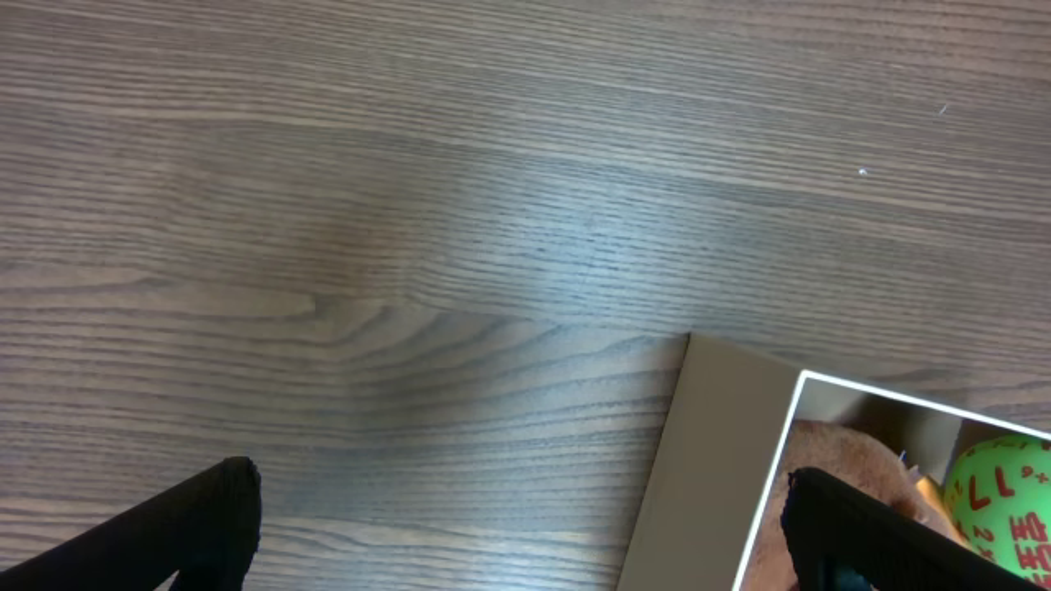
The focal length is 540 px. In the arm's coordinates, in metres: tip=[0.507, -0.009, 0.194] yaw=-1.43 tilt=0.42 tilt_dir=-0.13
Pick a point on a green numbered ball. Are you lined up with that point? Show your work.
Green numbered ball: pixel (997, 485)
Spot straight below the gripper: (483, 338)
Gap right in the image: about 0.217 m
Gap up in the image: about -0.052 m
Image right, in the arm's axes = (cos(yaw), sin(yaw)) = (cos(-1.43), sin(-1.43)) = (0.140, -0.990)
Image up, in the arm's axes = (-sin(yaw), cos(yaw)) = (0.990, 0.140)
Move = gap right * image right + gap up * image up = 0.217 * (0.140, -0.990) + (-0.052) * (0.990, 0.140) = (-0.021, -0.222) m
New position = tip + move = (0.507, -0.009) + (-0.021, -0.222) = (0.486, -0.231) m
Distance to move = sqrt((-0.021)^2 + (-0.222)^2) = 0.223 m
Lined up (within 0.02 m)? 0.223 >= 0.02, so no
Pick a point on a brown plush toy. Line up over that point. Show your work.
Brown plush toy: pixel (826, 445)
Spot straight below the gripper: (483, 338)
Gap right in the image: about 0.154 m
Gap up in the image: about -0.040 m
Image right, in the arm's axes = (cos(yaw), sin(yaw)) = (cos(-1.43), sin(-1.43)) = (0.140, -0.990)
Image up, in the arm's axes = (-sin(yaw), cos(yaw)) = (0.990, 0.140)
Move = gap right * image right + gap up * image up = 0.154 * (0.140, -0.990) + (-0.040) * (0.990, 0.140) = (-0.018, -0.158) m
New position = tip + move = (0.507, -0.009) + (-0.018, -0.158) = (0.489, -0.167) m
Distance to move = sqrt((-0.018)^2 + (-0.158)^2) = 0.159 m
Lined up already (within 0.02 m)? 0.159 >= 0.02, so no
